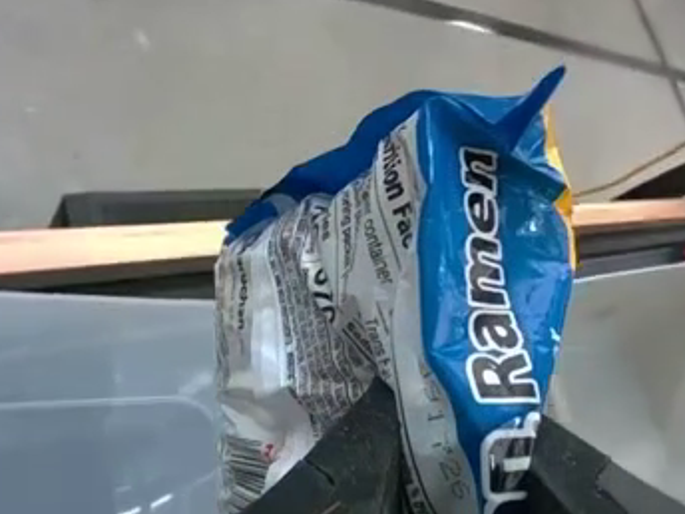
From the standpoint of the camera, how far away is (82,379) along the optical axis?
235 mm

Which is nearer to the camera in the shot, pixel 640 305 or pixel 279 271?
pixel 279 271

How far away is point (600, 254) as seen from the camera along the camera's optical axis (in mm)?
443

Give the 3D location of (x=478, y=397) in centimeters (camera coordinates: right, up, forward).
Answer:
(1.8, -1.8, 8.2)

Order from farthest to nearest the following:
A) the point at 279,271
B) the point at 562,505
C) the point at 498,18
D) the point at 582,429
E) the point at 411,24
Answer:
the point at 498,18
the point at 411,24
the point at 582,429
the point at 279,271
the point at 562,505

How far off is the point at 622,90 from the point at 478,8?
0.734 m

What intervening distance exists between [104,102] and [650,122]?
203.7 centimetres

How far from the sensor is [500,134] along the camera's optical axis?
102 mm

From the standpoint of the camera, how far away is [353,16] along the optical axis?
1692 millimetres

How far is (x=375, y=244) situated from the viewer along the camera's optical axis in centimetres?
10.5

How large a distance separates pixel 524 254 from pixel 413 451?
0.113 feet

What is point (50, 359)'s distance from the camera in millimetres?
231

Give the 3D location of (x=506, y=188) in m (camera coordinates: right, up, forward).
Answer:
(0.026, 0.011, 0.101)

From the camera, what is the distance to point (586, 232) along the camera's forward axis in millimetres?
429

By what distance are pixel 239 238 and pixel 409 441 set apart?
83 millimetres

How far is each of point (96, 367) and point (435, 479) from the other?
0.611 ft

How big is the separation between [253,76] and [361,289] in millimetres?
1389

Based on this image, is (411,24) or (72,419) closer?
(72,419)

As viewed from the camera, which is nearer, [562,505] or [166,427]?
[562,505]

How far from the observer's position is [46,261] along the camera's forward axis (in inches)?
9.33

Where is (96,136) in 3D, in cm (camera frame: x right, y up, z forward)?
(-43.1, 21.0, 117.1)

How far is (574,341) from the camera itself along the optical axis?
0.398 metres

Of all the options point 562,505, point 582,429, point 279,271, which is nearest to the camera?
point 562,505
